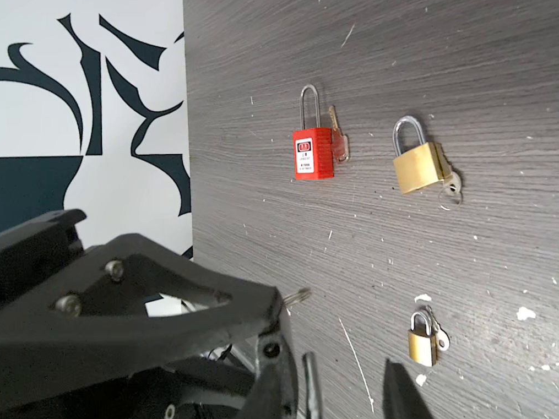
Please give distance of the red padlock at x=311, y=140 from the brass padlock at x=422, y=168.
About 0.121 metres.

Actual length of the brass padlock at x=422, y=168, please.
About 0.056 metres.

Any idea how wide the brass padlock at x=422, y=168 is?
About 0.033 metres.

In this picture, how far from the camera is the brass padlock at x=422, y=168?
About 0.264 metres.

